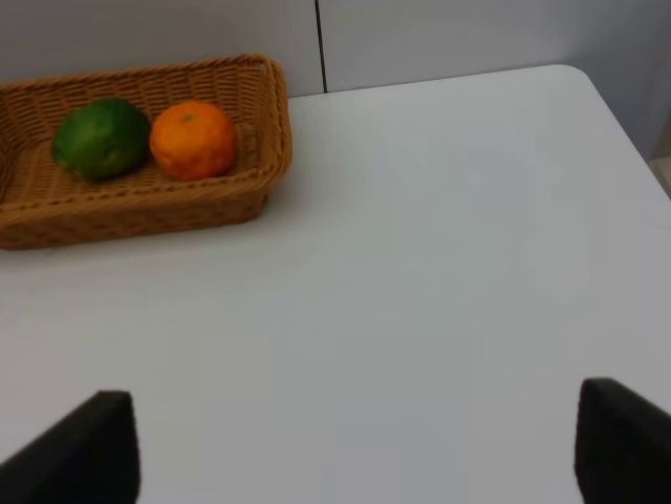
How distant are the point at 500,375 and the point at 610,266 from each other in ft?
0.441

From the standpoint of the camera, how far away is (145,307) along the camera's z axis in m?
0.498

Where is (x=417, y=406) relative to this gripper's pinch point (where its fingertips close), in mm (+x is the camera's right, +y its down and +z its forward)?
(50, 68, 295)

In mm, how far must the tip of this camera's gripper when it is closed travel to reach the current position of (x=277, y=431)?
307

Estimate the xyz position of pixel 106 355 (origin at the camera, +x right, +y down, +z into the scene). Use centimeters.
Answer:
(-16.8, 7.3, 46.9)

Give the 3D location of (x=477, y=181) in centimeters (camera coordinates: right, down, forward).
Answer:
(12.9, -6.7, 56.8)

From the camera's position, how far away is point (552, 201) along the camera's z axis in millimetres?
540

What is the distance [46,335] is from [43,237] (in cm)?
9.3

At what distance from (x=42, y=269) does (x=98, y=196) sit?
95 mm

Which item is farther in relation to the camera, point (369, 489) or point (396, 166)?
point (396, 166)

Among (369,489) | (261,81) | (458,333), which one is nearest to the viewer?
(369,489)

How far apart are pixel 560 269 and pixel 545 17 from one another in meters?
0.305

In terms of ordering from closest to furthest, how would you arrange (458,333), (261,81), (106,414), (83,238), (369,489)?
(106,414), (369,489), (458,333), (83,238), (261,81)

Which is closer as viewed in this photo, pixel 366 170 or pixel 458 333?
pixel 458 333

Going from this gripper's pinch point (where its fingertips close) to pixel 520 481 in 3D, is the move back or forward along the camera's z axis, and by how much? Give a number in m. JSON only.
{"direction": "forward", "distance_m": 0.255}

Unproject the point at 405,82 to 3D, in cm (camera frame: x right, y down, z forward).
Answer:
(7.8, -18.9, 69.3)

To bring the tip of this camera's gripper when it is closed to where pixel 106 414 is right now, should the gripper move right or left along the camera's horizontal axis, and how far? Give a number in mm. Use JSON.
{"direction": "left", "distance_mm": 43}

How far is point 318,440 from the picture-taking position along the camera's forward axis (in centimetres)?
40.5

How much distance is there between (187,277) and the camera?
0.516 meters

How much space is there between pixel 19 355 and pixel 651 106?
708 mm

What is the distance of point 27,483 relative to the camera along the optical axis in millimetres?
86

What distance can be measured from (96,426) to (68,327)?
42.0 centimetres

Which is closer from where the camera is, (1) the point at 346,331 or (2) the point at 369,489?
(2) the point at 369,489

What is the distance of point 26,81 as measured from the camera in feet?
2.041

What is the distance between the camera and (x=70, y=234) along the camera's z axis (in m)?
0.536

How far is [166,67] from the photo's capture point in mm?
627

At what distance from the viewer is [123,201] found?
0.490 m
